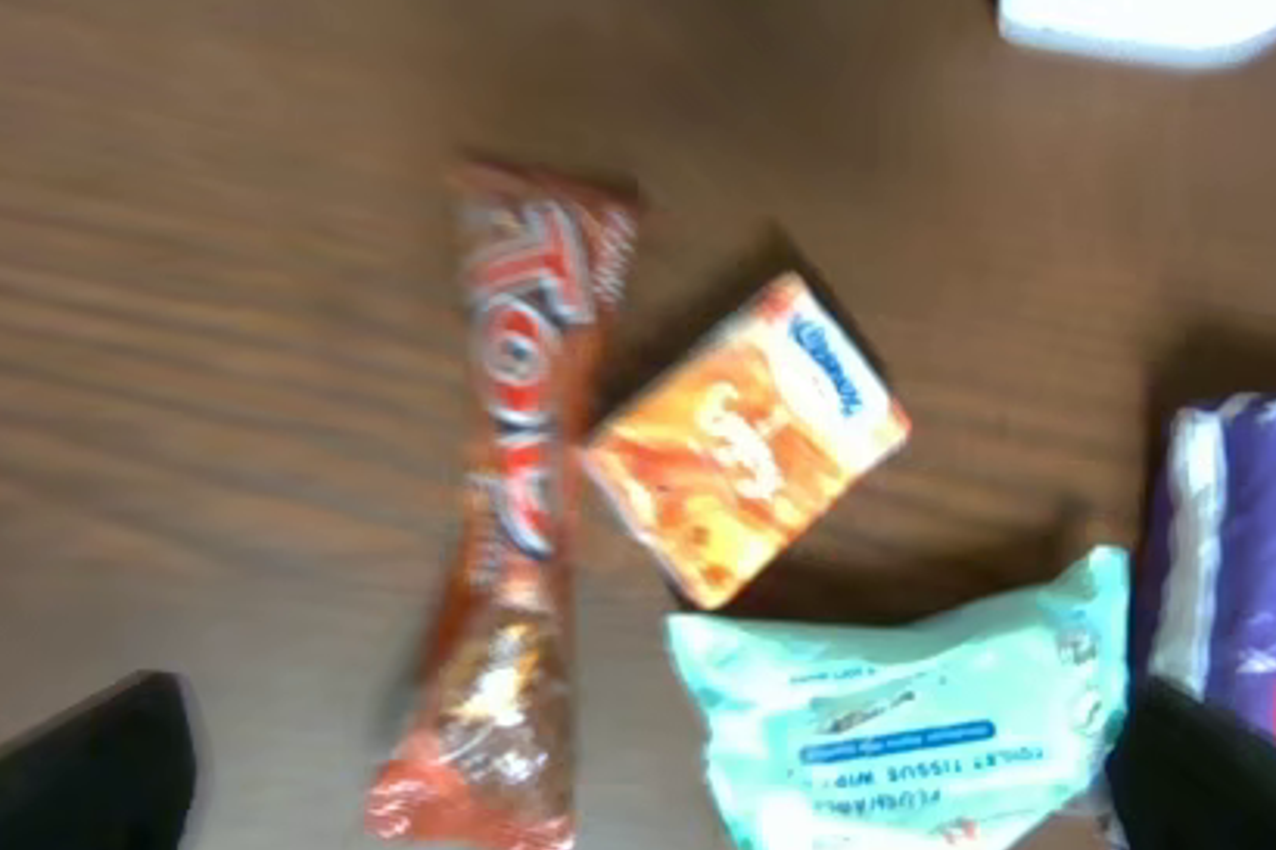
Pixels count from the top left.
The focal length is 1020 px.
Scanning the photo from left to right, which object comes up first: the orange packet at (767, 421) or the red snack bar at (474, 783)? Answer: the red snack bar
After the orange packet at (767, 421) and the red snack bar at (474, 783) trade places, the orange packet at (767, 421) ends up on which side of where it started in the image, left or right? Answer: left
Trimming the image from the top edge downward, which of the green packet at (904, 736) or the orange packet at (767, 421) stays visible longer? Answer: the green packet
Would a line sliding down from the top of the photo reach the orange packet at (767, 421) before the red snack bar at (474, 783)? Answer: yes
